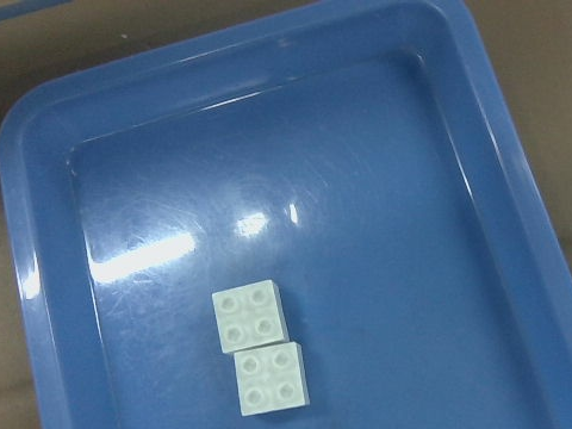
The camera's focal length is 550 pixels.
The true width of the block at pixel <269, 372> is 33 mm.
